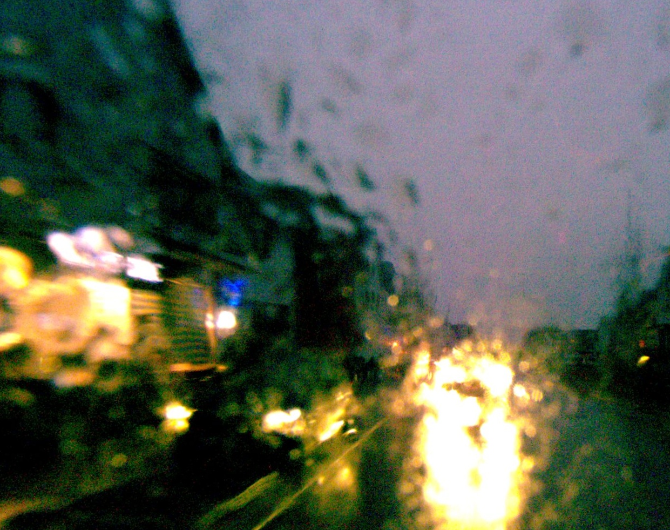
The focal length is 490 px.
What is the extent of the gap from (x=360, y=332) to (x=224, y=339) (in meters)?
20.2

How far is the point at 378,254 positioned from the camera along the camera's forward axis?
3983 cm

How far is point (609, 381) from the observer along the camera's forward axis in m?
14.6

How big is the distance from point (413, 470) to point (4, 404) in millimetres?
5897

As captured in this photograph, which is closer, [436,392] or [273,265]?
[436,392]

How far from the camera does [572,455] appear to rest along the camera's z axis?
22.1 feet

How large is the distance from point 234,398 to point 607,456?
546 centimetres

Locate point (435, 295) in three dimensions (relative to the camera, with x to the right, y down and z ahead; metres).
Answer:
(6.68, 1.87, 31.98)

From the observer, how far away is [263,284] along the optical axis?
17.7 metres

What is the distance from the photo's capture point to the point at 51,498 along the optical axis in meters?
6.56

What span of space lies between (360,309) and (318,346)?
9.45m

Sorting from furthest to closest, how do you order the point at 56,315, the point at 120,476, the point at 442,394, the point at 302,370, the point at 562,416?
1. the point at 442,394
2. the point at 562,416
3. the point at 56,315
4. the point at 302,370
5. the point at 120,476

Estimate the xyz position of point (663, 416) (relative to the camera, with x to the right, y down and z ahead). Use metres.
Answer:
(7.15, 3.16, 9.10)

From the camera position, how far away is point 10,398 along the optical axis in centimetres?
814

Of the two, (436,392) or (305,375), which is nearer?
(305,375)

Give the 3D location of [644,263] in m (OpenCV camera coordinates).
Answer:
(10.68, -0.30, 15.44)

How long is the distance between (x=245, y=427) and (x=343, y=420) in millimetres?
2587

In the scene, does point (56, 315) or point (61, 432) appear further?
point (56, 315)

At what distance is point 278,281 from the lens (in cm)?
1855

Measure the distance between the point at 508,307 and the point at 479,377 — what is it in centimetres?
2787

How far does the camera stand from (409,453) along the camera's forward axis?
8288mm

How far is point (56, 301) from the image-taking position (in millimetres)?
9537

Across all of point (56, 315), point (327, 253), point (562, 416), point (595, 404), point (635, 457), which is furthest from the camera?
point (327, 253)
